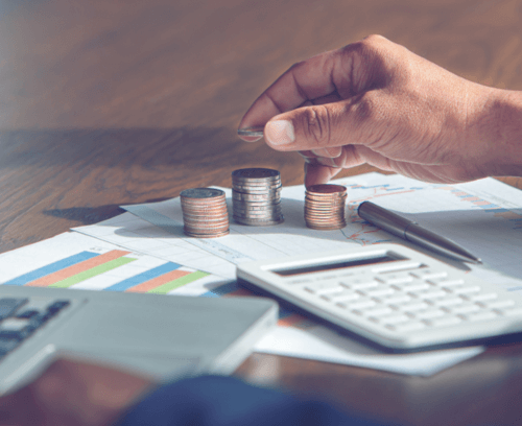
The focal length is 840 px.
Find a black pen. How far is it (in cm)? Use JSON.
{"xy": [412, 232], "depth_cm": 43.7}
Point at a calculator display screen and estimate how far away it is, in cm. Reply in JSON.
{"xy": [339, 264], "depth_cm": 38.9}
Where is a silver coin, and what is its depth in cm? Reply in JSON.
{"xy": [258, 221], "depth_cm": 47.6}
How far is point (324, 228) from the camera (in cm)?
46.7
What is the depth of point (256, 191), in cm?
47.5
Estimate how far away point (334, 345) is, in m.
0.324
